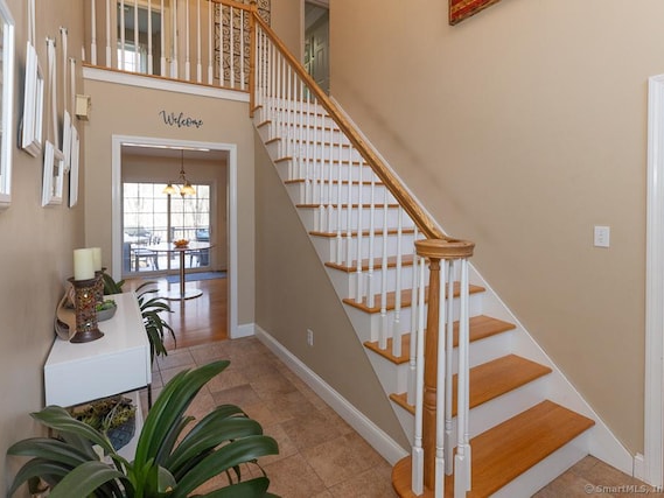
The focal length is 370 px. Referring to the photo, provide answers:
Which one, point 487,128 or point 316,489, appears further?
point 487,128

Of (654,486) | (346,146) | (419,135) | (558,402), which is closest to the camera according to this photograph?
(654,486)

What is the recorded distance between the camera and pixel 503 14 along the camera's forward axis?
8.31 feet

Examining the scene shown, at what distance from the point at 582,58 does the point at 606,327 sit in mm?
1530

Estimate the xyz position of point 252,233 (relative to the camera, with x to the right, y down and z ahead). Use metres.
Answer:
(-0.87, -0.17, 4.02)

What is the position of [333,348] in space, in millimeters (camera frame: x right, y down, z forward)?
(9, 691, 2562)

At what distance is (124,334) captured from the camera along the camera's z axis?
163 centimetres

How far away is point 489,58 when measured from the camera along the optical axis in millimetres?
2616

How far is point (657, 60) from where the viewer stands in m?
1.81

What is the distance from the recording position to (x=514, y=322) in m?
2.52

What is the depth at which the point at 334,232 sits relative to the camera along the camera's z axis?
2578 mm

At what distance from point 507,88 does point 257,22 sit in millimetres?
2700

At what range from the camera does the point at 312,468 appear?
2.01 meters

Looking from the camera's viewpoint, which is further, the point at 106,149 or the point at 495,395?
the point at 106,149

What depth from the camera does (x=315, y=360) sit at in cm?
282

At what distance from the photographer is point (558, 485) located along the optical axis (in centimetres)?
187

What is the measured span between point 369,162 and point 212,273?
7.26 m

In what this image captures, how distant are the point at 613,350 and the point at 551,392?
475 mm

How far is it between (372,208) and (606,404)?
171 centimetres

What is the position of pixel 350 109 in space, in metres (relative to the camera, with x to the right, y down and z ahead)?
(0.21, -1.57, 4.13)

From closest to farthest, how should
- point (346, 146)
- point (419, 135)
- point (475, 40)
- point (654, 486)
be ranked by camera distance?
point (654, 486) < point (475, 40) < point (419, 135) < point (346, 146)

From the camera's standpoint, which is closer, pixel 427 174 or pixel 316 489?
pixel 316 489

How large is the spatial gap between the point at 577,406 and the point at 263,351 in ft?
8.47
